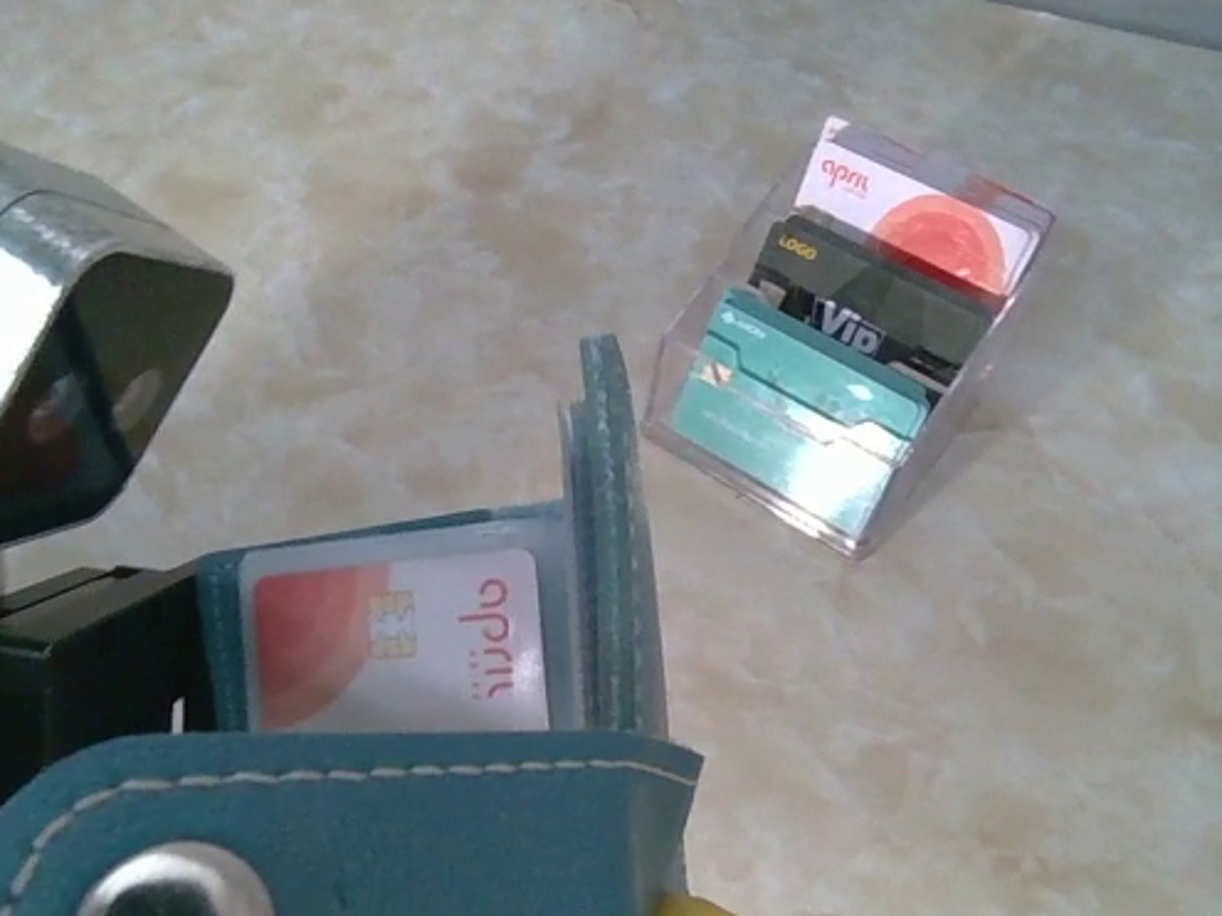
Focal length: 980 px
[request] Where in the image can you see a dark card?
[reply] <877, 307>
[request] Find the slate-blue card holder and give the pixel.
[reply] <322, 912>
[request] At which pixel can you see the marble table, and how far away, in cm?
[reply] <1210, 727>, 33.4 centimeters
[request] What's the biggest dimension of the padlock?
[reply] I can't tell, because I don't see any padlock.
